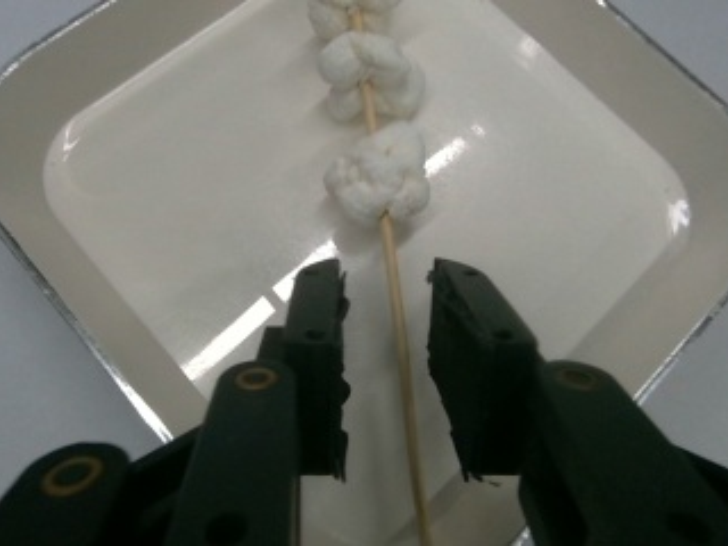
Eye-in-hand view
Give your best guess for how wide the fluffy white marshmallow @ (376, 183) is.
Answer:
approx. 0.018 m
